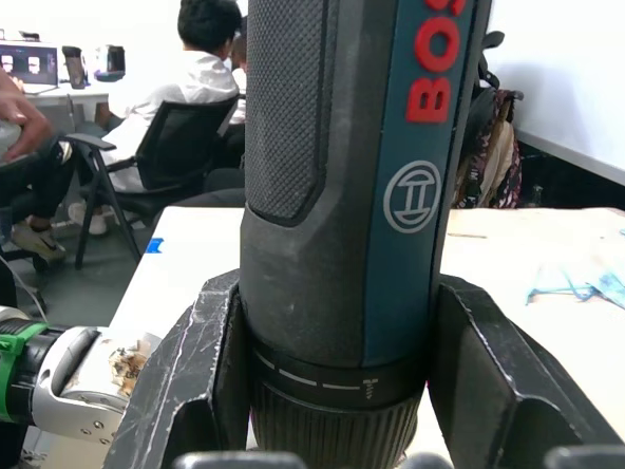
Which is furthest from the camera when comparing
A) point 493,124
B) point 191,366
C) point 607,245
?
point 493,124

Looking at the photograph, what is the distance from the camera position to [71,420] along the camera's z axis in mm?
211

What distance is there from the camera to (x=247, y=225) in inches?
2.77

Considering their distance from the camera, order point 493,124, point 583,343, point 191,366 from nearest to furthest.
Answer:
point 191,366 → point 583,343 → point 493,124

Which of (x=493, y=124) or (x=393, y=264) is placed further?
(x=493, y=124)

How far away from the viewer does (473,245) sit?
0.597 metres

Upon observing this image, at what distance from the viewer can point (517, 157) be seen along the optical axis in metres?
1.160

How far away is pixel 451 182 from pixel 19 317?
11.28 inches

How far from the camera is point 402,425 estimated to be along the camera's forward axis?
80 millimetres

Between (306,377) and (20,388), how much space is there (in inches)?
8.67

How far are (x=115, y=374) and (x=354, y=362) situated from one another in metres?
0.191

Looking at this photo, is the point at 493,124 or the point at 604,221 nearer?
the point at 604,221

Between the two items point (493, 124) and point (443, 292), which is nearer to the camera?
point (443, 292)

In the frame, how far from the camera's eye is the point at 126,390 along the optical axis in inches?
8.24

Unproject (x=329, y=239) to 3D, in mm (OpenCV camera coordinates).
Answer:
(3, 1, 62)

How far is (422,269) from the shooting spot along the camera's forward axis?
0.069 m

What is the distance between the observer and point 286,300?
2.65 inches

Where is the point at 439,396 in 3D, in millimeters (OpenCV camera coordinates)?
(24, 30, 78)

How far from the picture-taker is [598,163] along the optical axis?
95.1 centimetres

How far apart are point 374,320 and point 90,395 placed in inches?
7.82

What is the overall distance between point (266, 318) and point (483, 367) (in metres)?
0.035

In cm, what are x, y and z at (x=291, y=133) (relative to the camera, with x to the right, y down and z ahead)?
(-0.3, -1.5, 6.1)

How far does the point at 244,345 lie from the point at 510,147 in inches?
48.30
